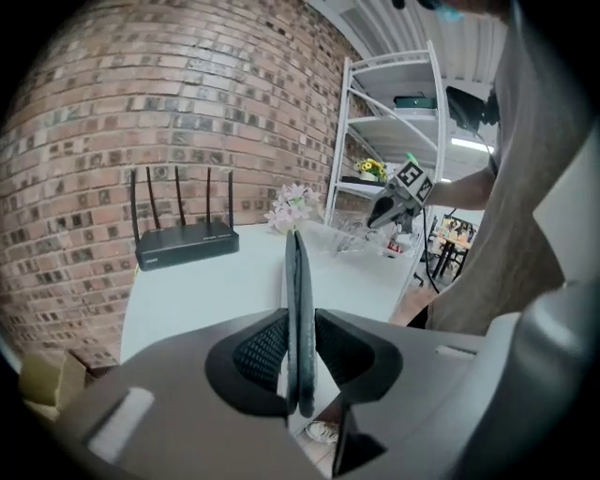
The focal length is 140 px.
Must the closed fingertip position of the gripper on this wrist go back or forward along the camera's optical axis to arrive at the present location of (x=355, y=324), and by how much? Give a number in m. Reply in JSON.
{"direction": "back", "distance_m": 0.035}

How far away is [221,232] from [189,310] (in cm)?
23.4

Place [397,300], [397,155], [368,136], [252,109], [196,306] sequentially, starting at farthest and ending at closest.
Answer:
[397,155], [368,136], [252,109], [397,300], [196,306]

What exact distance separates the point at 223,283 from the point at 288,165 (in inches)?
24.31

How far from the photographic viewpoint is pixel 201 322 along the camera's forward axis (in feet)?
0.515

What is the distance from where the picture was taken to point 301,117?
601mm

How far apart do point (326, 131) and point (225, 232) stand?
828 mm

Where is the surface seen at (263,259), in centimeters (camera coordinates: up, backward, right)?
(-5.6, -35.5, -8.9)

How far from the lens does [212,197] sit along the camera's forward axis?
1.579ft

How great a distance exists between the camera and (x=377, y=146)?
1.014 m

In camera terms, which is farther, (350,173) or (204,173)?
(350,173)

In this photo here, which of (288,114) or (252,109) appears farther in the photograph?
(288,114)

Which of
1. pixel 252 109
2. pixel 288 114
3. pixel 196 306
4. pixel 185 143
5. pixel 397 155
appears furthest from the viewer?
pixel 397 155

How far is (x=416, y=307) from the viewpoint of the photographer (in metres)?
1.288

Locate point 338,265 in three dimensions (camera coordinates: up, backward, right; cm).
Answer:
(-7.8, -37.7, 11.2)

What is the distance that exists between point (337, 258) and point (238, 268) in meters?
0.279

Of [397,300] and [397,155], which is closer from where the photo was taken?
[397,300]

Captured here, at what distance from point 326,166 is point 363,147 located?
543 mm

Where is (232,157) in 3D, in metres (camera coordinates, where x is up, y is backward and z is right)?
(0.314, -0.478, -0.254)

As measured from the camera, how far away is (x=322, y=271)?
1.118ft

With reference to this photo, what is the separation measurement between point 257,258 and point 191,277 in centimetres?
16.2

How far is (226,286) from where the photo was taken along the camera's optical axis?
0.784 feet

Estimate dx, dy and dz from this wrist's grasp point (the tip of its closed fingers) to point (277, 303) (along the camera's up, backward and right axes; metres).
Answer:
(-0.058, -0.114, -0.044)

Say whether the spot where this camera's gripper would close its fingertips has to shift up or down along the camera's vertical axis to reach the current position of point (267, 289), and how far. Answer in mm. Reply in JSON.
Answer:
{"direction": "down", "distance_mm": 44}

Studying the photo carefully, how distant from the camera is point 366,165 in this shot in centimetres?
75.9

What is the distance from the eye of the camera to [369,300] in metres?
0.251

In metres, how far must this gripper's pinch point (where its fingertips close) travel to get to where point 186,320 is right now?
0.185
